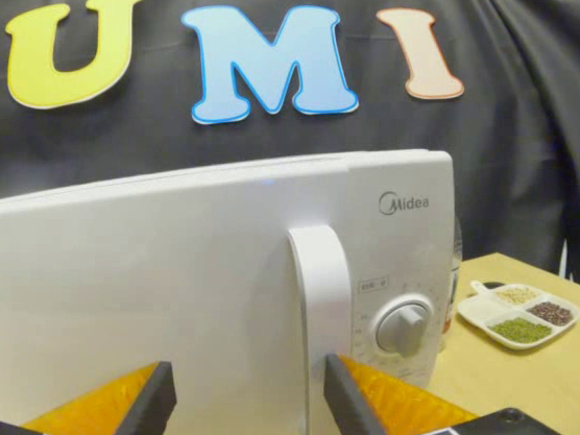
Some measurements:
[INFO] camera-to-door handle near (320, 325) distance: 15.2 cm
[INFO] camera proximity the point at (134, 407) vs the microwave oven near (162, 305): The point at (134, 407)
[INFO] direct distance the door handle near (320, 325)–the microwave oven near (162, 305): 8.6 cm
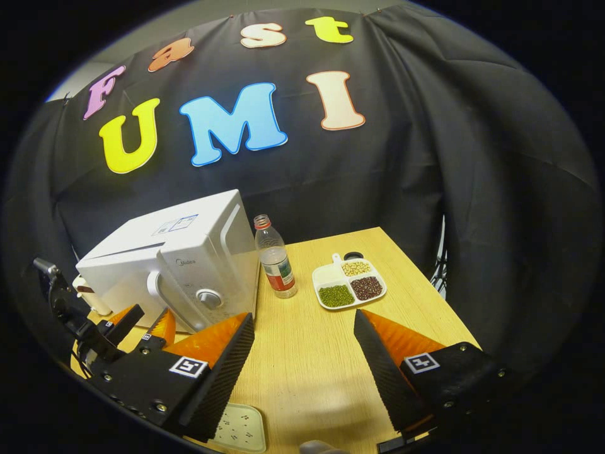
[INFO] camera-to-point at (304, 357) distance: 28.3 cm
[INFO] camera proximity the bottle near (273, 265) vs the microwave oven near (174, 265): The microwave oven
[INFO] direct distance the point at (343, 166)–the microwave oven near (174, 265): 59.9 cm
